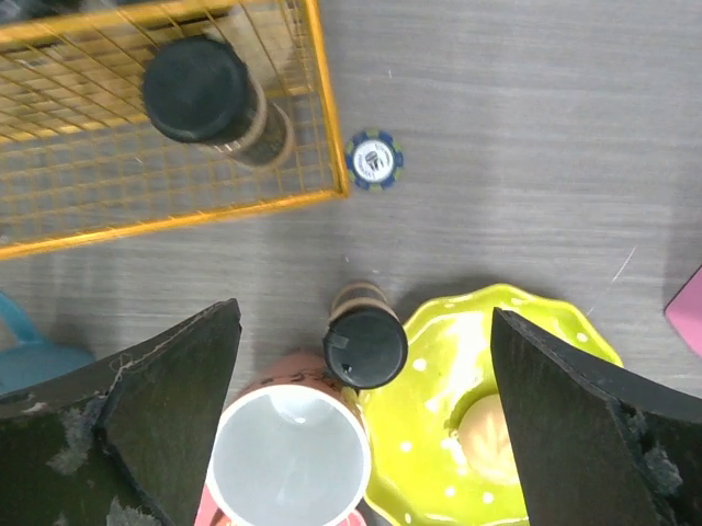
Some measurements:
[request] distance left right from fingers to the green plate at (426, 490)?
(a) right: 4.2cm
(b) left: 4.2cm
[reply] a
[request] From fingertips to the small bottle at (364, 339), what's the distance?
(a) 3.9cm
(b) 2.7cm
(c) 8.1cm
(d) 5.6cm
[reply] c
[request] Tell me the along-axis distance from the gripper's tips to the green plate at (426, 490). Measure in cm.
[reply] 0.8cm.
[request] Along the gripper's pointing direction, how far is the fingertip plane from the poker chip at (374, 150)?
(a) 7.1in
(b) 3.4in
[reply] a
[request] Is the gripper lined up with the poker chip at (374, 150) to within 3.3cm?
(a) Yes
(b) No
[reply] b
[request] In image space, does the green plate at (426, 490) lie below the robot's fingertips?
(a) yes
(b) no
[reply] a
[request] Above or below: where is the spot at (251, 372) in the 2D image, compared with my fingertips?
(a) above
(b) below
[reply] b
